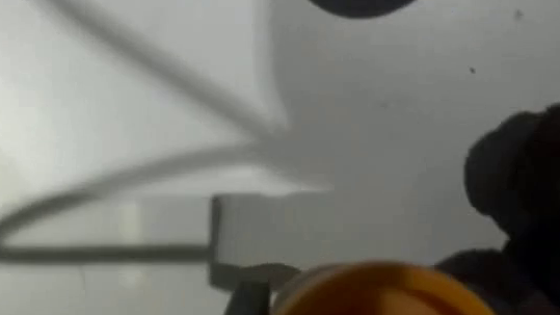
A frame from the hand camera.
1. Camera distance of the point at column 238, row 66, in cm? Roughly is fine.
22 centimeters
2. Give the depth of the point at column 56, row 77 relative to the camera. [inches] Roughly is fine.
8 inches
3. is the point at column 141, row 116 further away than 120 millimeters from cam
yes
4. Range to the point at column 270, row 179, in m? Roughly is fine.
0.23 meters
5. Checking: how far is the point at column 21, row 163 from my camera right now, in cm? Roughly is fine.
22 centimeters
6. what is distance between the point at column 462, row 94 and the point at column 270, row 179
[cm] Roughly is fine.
6 centimeters
